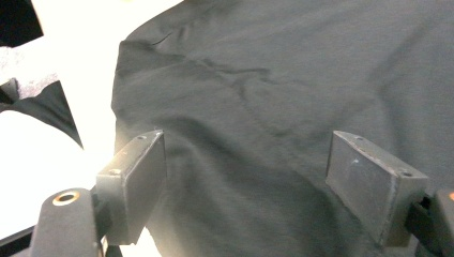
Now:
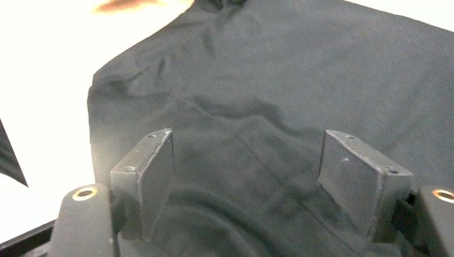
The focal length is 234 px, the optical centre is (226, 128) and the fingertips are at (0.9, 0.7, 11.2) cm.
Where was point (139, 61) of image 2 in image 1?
[162, 28]
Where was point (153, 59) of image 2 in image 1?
[175, 26]
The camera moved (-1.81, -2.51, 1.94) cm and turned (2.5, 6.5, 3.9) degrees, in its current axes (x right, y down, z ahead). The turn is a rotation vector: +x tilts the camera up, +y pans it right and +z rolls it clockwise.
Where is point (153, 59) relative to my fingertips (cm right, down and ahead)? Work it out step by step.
Match in image 1: (175, 26)
Lens distortion: small
With the camera's turn undone = (175, 26) rotated by (-2.5, -6.5, -3.9) degrees = (141, 39)
Shift in y = 39 - 59 = -20 px
Pixels from centre = 39 - 128 = -89 px
Depth = (focal length * move down - pixels from centre * move ahead) / shift = (234 * (-2.51) - (-89) * 1.94) / (-20) = (-587.34 - (-172.66)) / (-20) = -414.68 / (-20) = 20.7 cm
Right of the camera = (x - centre x) * depth / focal length = (153 - 226) * 20.7 / 234 = -6.5 cm
Down from the camera = (y - centre y) * depth / focal length = (59 - 128) * 20.7 / 234 = -6.1 cm
Offset = (right, down, depth) - fingertips = (-6.5, -6.1, 20.7) - (0.9, 0.7, 11.2) = (-7.4, -6.8, 9.5) cm
Is that point where the fingertips would close? no
